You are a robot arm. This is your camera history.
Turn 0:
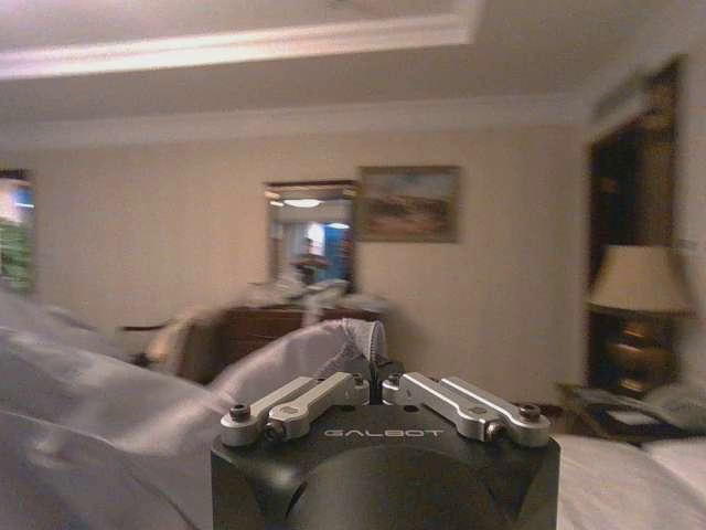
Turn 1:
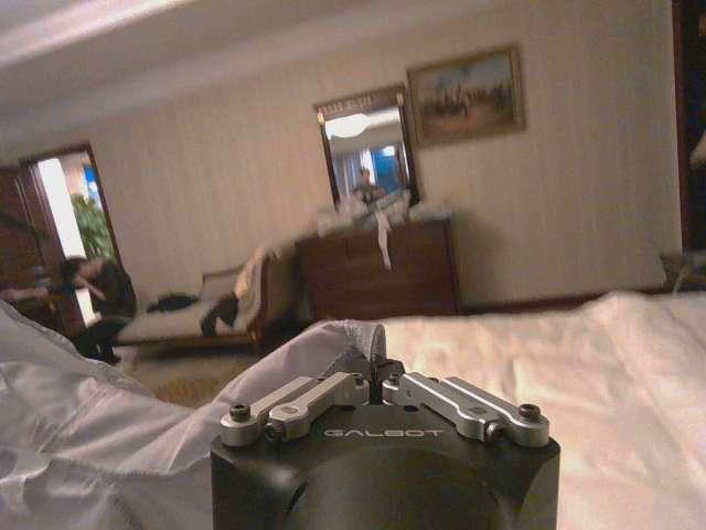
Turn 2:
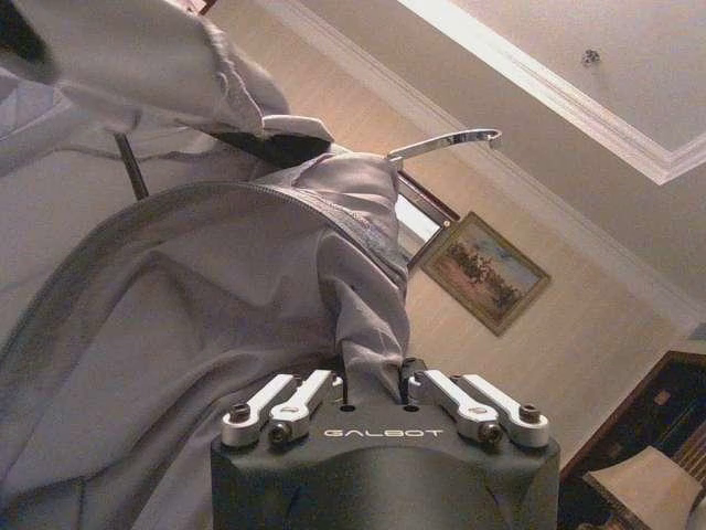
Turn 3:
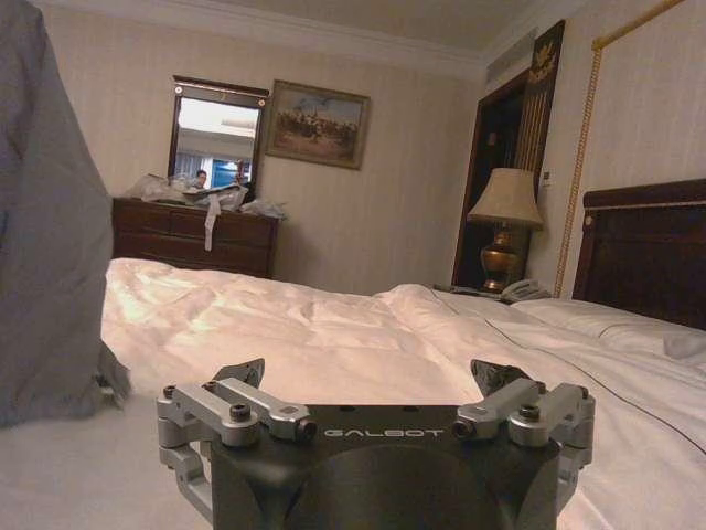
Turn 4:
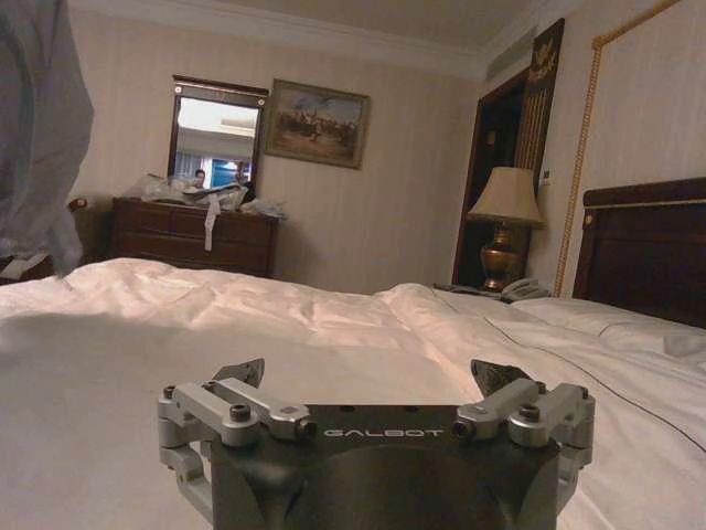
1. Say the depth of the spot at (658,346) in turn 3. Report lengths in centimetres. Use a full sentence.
The spot at (658,346) in turn 3 lies at roughly 119 cm from the camera.
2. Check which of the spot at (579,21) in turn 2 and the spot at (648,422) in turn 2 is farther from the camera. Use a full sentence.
Between the spot at (579,21) in turn 2 and the spot at (648,422) in turn 2, the one lying at greater depth is the spot at (648,422) in turn 2.
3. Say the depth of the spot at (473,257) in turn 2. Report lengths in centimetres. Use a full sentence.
The range from the camera to the spot at (473,257) in turn 2 is 348 cm.
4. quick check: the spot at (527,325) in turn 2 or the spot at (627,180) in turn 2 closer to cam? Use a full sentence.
Of the spot at (527,325) in turn 2 and the spot at (627,180) in turn 2, the lower depth value goes to the spot at (627,180) in turn 2.
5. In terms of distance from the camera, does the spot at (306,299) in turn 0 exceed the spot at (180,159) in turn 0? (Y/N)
N
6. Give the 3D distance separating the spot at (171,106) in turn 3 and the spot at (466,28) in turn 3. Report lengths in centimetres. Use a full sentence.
The Euclidean distance from the spot at (171,106) in turn 3 to the spot at (466,28) in turn 3 measures 244 cm.
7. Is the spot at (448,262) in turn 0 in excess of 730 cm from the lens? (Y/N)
N
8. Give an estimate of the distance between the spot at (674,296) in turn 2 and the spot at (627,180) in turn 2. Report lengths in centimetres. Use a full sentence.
The vector from the spot at (674,296) in turn 2 to the spot at (627,180) in turn 2 has a length of 123 cm.
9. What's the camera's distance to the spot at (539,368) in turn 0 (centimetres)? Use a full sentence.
Relative to the camera, the spot at (539,368) in turn 0 sits at a depth of 347 cm.
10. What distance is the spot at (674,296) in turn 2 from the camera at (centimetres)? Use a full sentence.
The picture puts the spot at (674,296) in turn 2 at a depth of 323 cm.
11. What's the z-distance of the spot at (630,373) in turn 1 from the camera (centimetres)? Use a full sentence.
The picture puts the spot at (630,373) in turn 1 at a depth of 106 cm.
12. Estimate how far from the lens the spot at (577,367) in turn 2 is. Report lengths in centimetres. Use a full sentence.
Seen from the camera, the spot at (577,367) in turn 2 lies at a depth of 328 cm.
